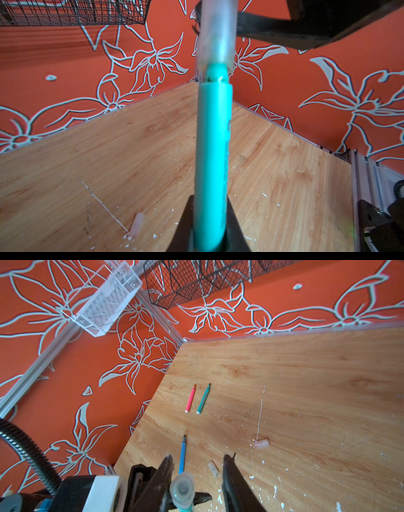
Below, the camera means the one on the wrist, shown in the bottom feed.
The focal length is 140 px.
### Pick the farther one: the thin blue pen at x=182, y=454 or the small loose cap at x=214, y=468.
The thin blue pen

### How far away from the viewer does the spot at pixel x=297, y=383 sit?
39.7 centimeters

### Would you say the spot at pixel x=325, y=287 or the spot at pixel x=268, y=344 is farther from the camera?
The spot at pixel x=268, y=344

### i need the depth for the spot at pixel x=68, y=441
57.2 centimeters

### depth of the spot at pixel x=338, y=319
41.3 centimeters

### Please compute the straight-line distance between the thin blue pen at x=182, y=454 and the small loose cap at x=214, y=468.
12.0 centimeters

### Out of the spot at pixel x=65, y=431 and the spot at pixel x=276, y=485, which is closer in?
The spot at pixel x=276, y=485

